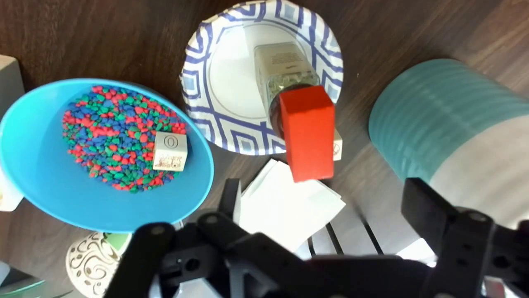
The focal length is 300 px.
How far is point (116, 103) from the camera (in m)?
0.295
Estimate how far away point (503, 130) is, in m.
0.233
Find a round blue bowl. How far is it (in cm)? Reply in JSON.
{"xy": [83, 202], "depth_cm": 32.0}
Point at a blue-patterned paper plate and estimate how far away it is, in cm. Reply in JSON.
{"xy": [258, 23], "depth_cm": 26.8}
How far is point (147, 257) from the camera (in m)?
0.093
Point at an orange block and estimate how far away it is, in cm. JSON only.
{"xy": [307, 106], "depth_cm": 19.2}
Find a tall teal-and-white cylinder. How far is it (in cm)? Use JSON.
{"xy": [449, 119], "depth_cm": 26.6}
